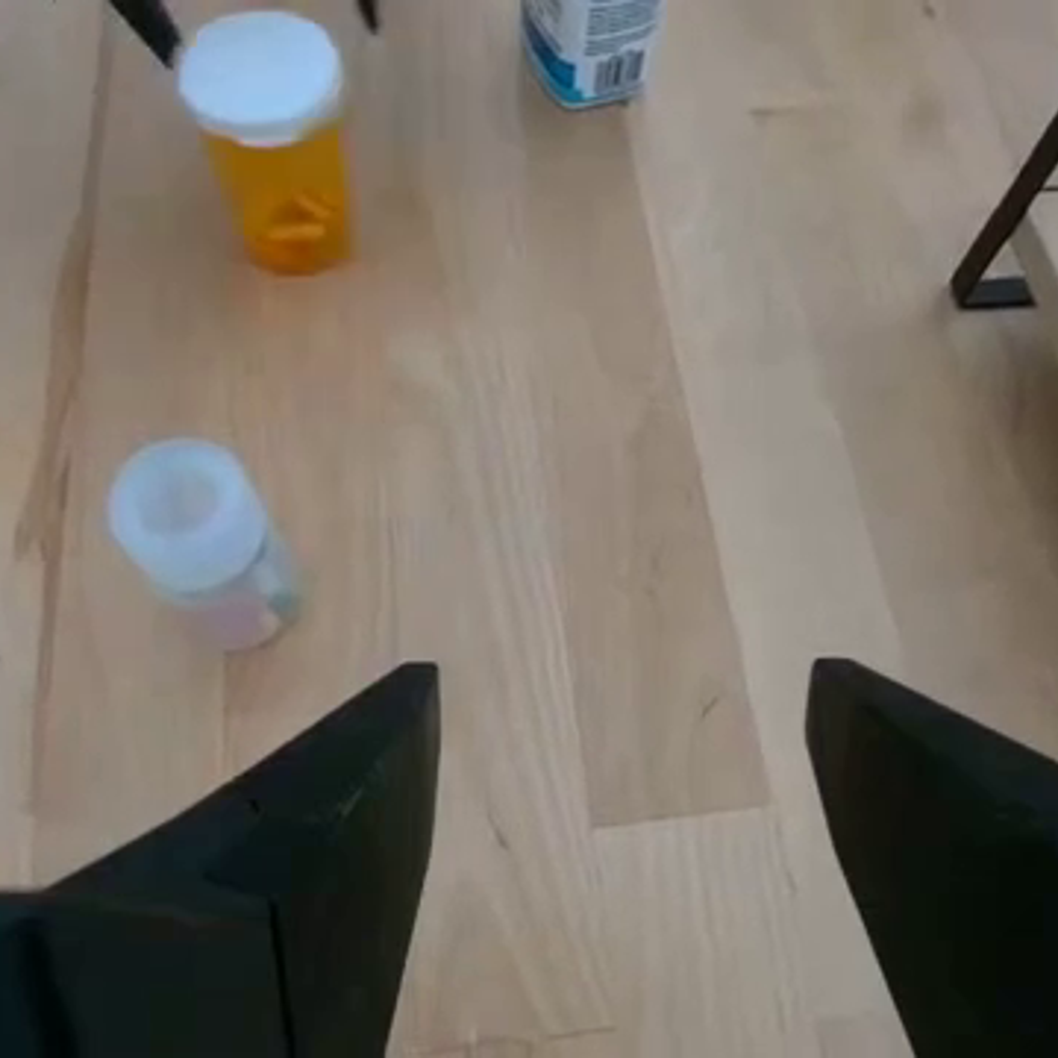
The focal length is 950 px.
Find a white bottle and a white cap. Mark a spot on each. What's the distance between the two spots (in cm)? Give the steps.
White bottle: at (189, 524), depth ≈ 20.8 cm
White cap: at (263, 69), depth ≈ 26.1 cm
Gap across the image ≈ 12.6 cm
Depth gap = 26.1 - 20.8 = 5.3 cm
Straight-line distance = sqrt(gap across the image^2 + depth gap^2) = sqrt(12.6^2 + 5.3^2) = 13.7 cm
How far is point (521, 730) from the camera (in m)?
0.252
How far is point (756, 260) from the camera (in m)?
0.322
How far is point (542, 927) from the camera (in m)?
0.232
